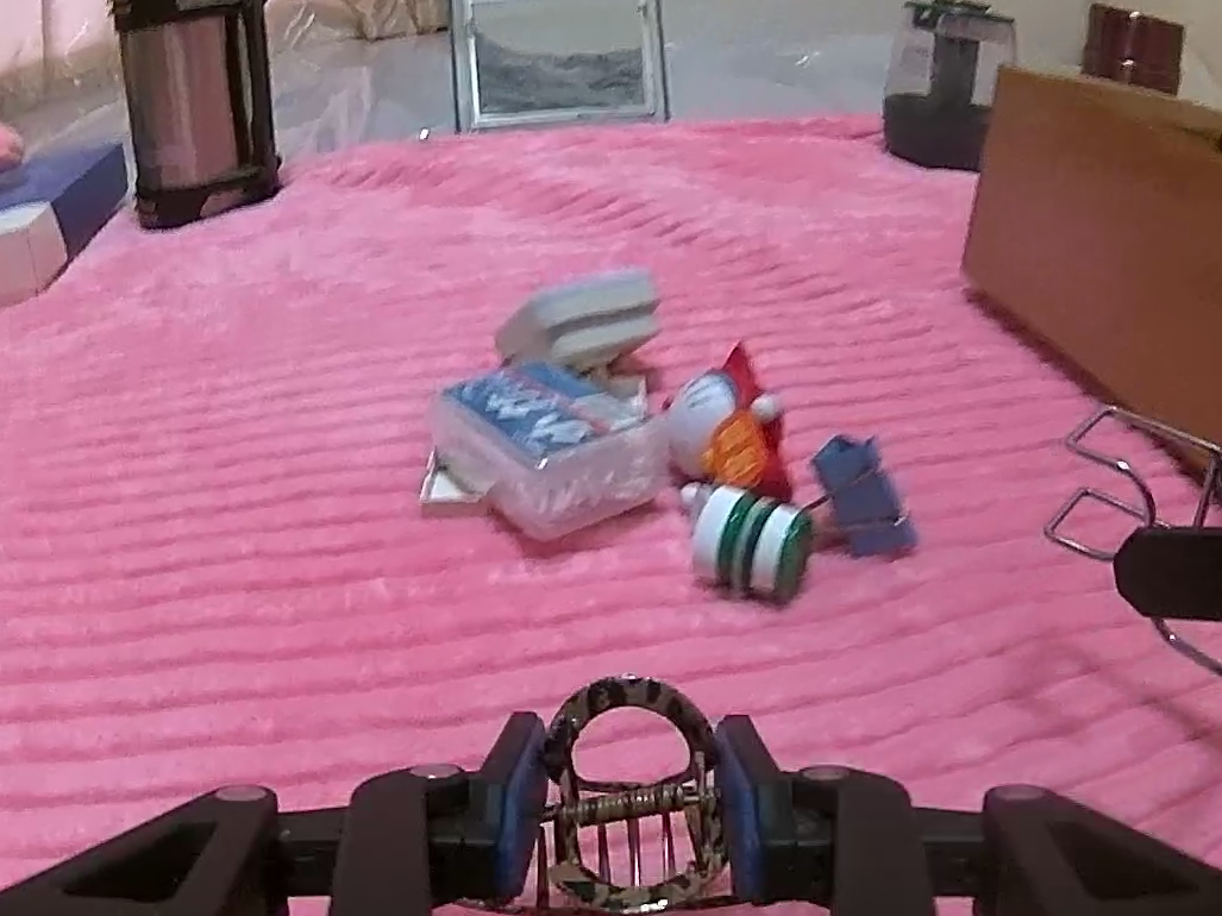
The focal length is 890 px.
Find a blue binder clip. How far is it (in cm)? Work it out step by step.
Position in the image: (871, 518)
Endpoints: (829, 440), (882, 554)
Size in pixels = sqrt((882 - 829)^2 + (554 - 440)^2) = 126 px
Actual size: about 4.3 cm
Depth = focal length * actual size / size in pixels = 890 * 4.3 / 126 = 30.4 cm
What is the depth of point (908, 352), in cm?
42.2
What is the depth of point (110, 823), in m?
0.21
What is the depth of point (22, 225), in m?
0.51
